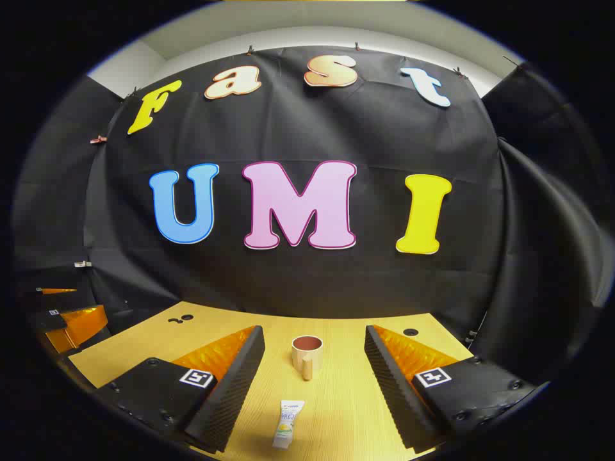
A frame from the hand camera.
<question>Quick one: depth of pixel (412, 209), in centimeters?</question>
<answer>The camera is 60 cm from pixel (412, 209).</answer>
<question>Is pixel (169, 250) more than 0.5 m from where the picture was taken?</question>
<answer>yep</answer>
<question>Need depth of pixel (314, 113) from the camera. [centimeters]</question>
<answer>About 57 cm from the camera.</answer>
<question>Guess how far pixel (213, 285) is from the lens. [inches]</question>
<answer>Pixel (213, 285) sits about 29 in away.</answer>
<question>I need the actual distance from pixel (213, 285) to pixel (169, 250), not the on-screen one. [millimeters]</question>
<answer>roughly 248 mm</answer>
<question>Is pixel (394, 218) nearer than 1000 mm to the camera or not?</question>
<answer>yep</answer>
